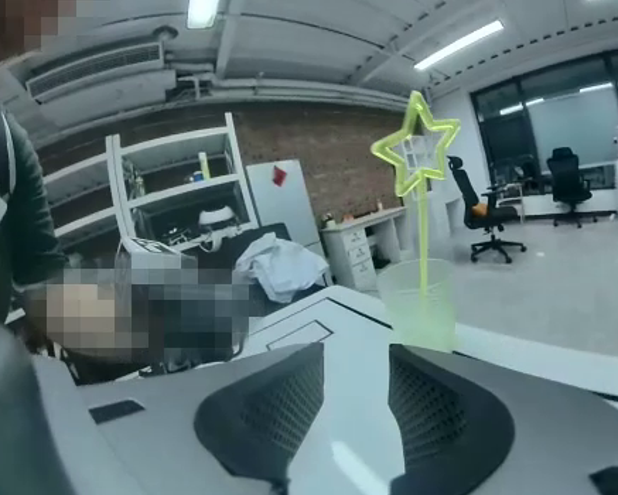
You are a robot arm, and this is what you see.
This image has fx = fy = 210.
Q1. What distance separates the surface at (494, 283) from the camera (feet)?
A1. About 4.8 feet.

Q2. Report the depth value at the cup at pixel (419, 299). In feet, please.
A2. About 0.6 feet.

Q3. Find the depth of the surface at (446, 57). In feet, please.
A3. About 7.2 feet.

Q4. Give me the depth of the surface at (320, 191). In feet, please.
A4. About 9.6 feet.

Q5. how far the cup at pixel (419, 299) from the surface at (280, 270)
In feet, please.
A5. About 4.6 feet.

Q6. Estimate the camera's range to the surface at (296, 198). In feet, please.
A6. About 6.9 feet.

Q7. Estimate the distance between the camera and the surface at (280, 270). In feet, please.
A7. About 5.0 feet.

